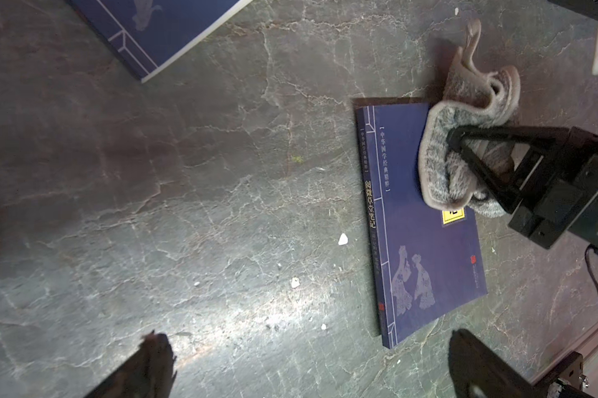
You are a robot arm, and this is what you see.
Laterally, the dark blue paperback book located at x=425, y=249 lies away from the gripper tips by 103 millimetres to the right.
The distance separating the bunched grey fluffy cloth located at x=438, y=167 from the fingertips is 205 millimetres.
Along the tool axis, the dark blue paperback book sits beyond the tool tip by 140 millimetres.
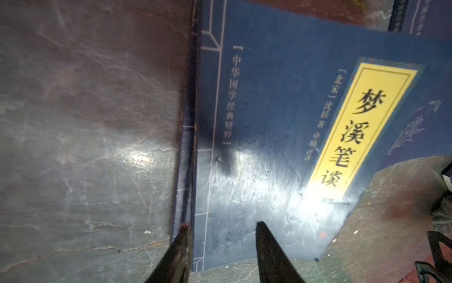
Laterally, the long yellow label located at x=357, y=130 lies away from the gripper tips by 87 millimetres to the right.
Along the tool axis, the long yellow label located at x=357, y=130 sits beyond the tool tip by 33 millimetres.
